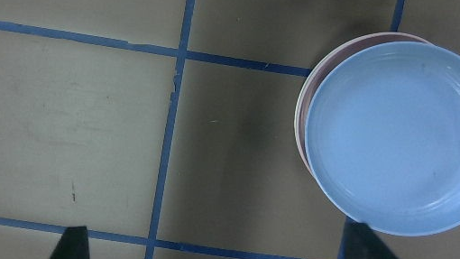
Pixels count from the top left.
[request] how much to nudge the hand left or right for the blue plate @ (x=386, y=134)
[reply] Roughly 9.2 in to the right for the blue plate @ (x=386, y=134).
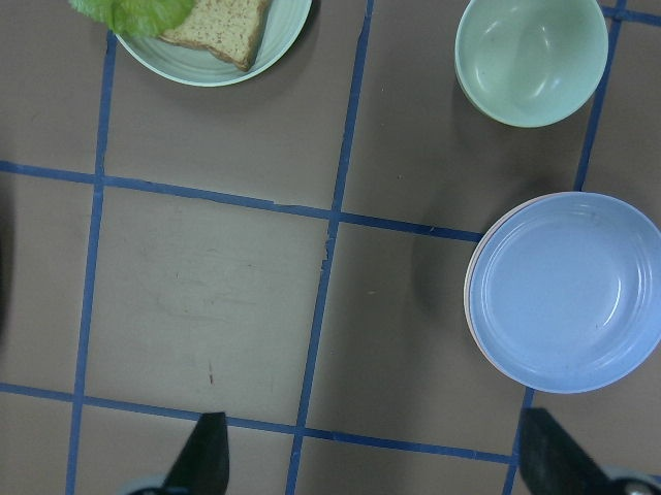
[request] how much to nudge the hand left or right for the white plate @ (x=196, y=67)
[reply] Roughly 5.7 in to the left for the white plate @ (x=196, y=67).
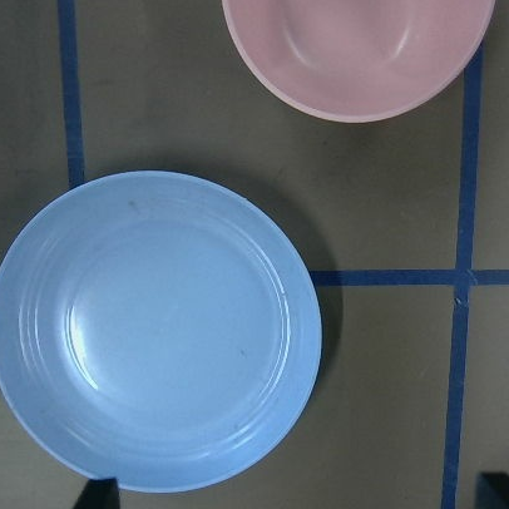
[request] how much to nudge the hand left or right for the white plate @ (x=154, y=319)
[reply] Roughly 2.9 in to the left for the white plate @ (x=154, y=319).
